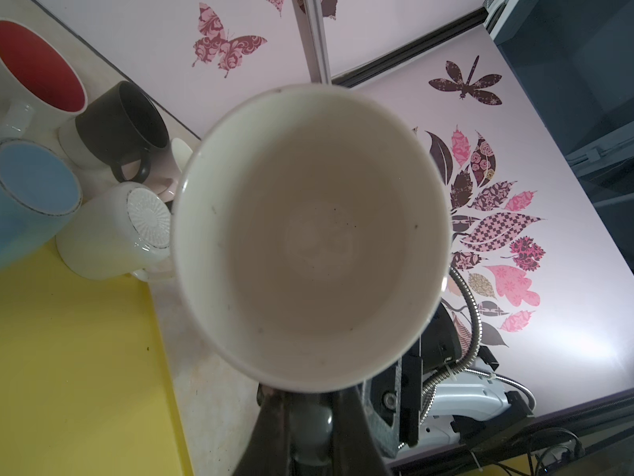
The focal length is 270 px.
If I'm looking through this camera, how far away is the blue mug at (4, 206), in millimetres? Number only. 158
If I'm looking through this camera, how far away is the white mug at (115, 235), in millimetres? Number only. 261
If I'm looking through this camera, how far away is the spot at pixel (606, 393), in millimetres? Number only. 695
If I'm looking through this camera, how far away is the spot at pixel (54, 101), in millimetres? Number only. 270
If I'm looking through this camera, how far away is the spot at pixel (115, 440), in millimetres? Number only. 271
